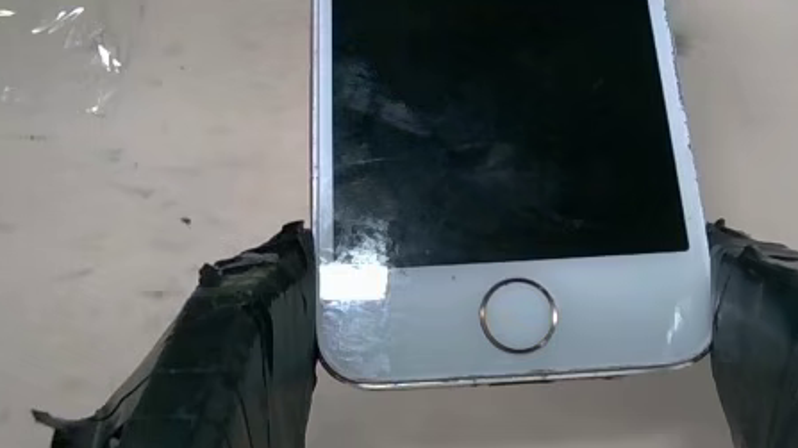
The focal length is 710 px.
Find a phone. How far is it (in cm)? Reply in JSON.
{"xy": [509, 224], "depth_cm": 9.8}
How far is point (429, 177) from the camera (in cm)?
10.0
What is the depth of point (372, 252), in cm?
9.8
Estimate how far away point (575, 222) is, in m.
0.097
